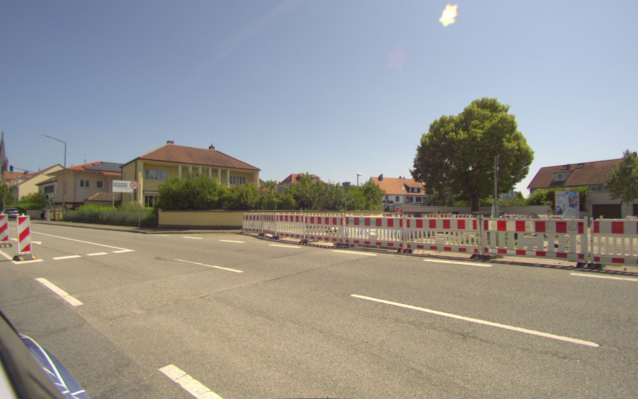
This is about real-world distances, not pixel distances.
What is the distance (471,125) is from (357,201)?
18.9 m

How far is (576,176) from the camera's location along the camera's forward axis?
56.9 m

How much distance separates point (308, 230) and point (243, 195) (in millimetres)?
4632

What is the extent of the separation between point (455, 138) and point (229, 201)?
23023mm

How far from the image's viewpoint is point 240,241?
13.4 meters

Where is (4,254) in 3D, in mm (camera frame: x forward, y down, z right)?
(10688, 1746, -9972)

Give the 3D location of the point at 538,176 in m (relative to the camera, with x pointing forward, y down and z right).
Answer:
(63.34, -4.16, 42.95)

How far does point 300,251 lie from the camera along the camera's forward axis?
10.4 m

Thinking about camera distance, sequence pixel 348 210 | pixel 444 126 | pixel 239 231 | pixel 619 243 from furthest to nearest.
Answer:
pixel 444 126 → pixel 348 210 → pixel 239 231 → pixel 619 243

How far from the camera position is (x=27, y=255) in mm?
9583

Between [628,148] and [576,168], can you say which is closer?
[628,148]

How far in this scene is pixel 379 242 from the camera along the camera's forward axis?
10585mm

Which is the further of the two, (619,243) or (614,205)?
(614,205)

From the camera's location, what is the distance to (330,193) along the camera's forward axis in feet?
73.3

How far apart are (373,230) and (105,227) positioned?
21400 mm

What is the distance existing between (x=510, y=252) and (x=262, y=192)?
16.0m

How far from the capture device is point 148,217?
24.1 m

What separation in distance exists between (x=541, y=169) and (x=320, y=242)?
67986 mm

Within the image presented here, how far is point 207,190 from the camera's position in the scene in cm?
2052

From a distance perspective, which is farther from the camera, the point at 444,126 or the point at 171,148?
the point at 171,148

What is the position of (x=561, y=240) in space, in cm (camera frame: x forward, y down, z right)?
(1289, 158, 962)

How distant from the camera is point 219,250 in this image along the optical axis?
35.7ft

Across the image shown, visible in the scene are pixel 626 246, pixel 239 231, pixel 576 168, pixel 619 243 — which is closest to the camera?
pixel 626 246
